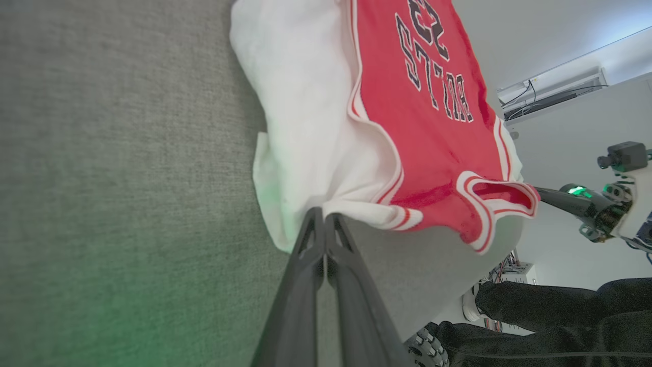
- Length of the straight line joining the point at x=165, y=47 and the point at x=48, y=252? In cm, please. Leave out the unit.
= 9.1
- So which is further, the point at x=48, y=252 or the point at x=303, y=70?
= point at x=303, y=70
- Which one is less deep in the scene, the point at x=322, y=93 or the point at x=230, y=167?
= point at x=230, y=167
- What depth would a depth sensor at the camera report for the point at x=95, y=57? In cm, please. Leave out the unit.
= 9.4
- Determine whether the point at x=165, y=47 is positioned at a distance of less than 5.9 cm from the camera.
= No
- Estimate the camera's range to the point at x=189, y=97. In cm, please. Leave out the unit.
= 11.3
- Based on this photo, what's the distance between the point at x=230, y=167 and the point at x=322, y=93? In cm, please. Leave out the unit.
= 6.5
